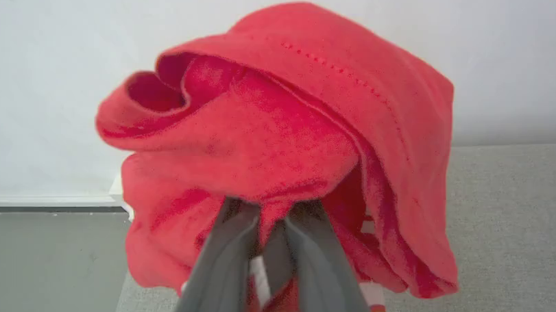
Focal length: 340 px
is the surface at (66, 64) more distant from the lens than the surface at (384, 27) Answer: Yes
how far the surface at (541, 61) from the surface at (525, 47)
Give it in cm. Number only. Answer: 3.2
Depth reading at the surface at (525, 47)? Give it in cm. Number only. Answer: 37.6
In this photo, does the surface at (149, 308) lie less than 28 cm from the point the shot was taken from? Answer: No
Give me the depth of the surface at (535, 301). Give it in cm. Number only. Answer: 31.4
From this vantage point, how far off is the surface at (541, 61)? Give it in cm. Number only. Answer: 38.7
